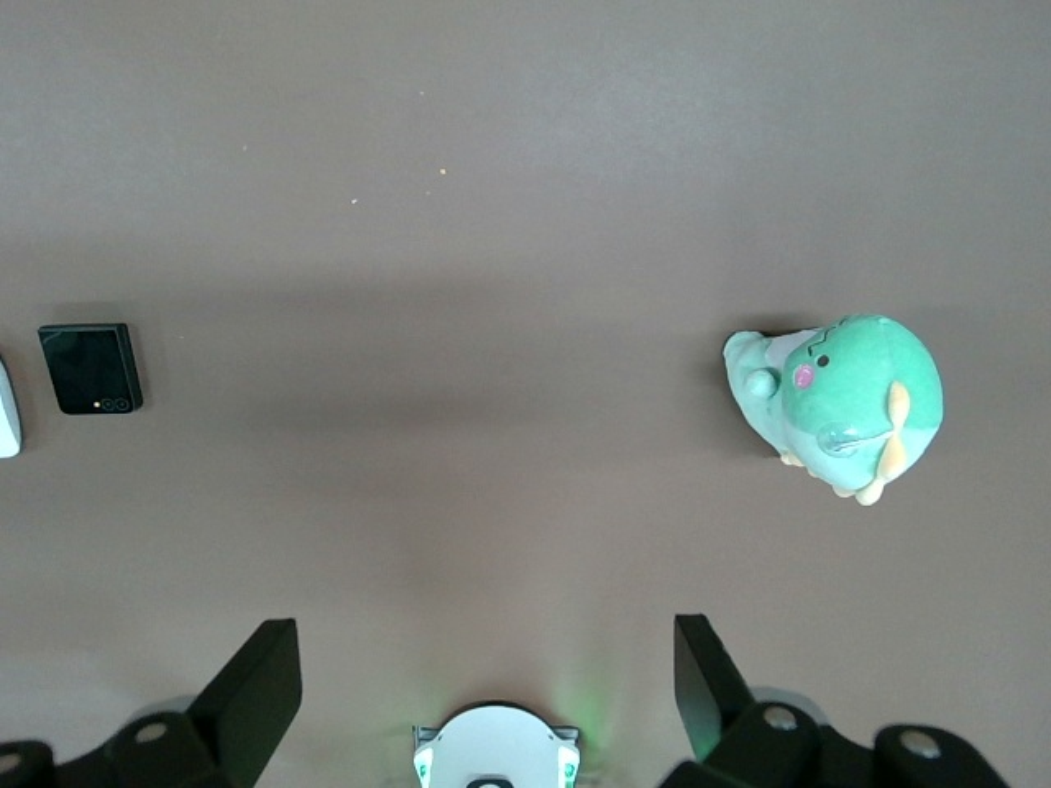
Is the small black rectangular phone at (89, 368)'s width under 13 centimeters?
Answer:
yes
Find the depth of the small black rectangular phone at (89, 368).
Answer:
57.2 centimeters
